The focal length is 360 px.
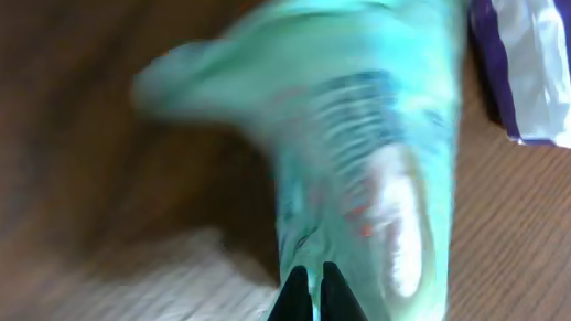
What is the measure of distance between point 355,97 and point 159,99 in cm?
5.8

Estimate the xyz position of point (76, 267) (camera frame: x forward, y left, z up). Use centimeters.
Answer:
(10.7, 6.1, -3.1)

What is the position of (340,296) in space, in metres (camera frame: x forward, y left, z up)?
(0.072, -0.011, -0.028)

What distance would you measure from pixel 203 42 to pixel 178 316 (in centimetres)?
8.6

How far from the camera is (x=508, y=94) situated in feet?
0.40

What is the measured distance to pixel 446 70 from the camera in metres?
0.13

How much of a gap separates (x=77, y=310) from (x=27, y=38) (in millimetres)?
78

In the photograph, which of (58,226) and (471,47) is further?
(471,47)

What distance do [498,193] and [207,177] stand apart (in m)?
0.12

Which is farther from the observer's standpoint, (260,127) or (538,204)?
(538,204)

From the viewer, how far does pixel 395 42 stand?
11.4 cm

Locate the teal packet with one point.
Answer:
[367,157]

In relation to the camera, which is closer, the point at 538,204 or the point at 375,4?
the point at 375,4

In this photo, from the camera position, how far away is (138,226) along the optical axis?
0.361 feet

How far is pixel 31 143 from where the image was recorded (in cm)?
10.2

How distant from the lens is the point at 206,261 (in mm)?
116

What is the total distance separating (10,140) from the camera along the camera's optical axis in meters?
0.10

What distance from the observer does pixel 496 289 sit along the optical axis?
5.76 inches
